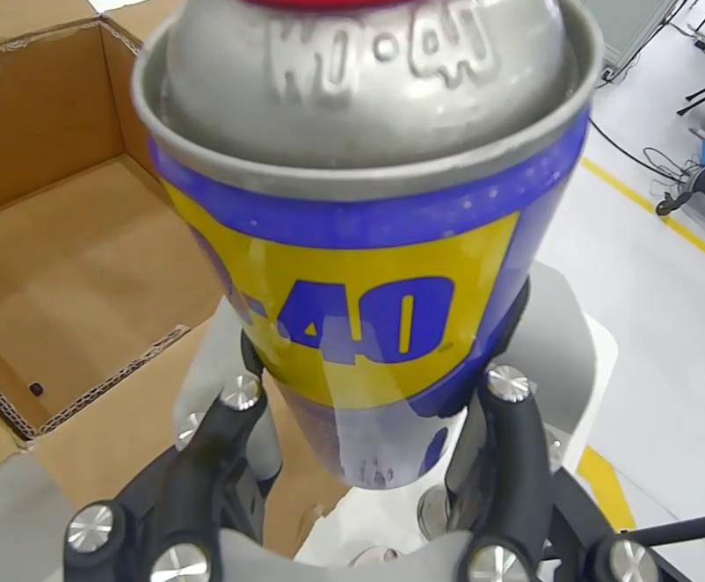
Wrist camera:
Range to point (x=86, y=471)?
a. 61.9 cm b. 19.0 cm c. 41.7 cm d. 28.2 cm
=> b
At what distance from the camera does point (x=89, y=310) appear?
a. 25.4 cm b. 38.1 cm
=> b
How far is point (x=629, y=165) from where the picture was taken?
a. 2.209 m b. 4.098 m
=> a
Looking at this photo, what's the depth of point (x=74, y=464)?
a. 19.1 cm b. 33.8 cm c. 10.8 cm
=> a
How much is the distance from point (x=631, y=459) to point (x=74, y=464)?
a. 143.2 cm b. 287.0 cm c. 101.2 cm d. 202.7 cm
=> a
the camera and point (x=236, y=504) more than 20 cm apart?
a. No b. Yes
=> a
